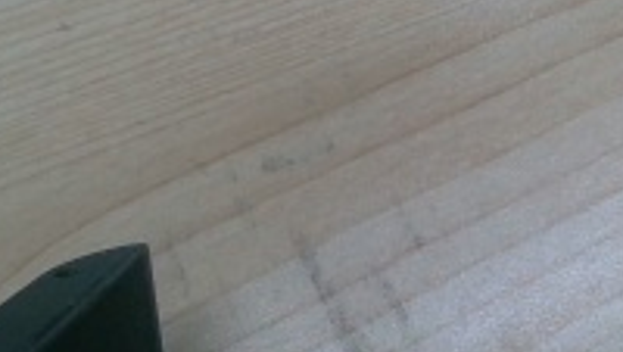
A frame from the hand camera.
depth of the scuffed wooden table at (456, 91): 0.122 meters
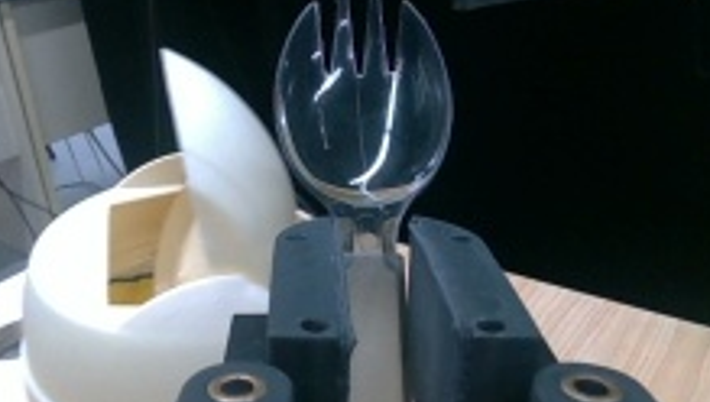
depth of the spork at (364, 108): 0.131 meters
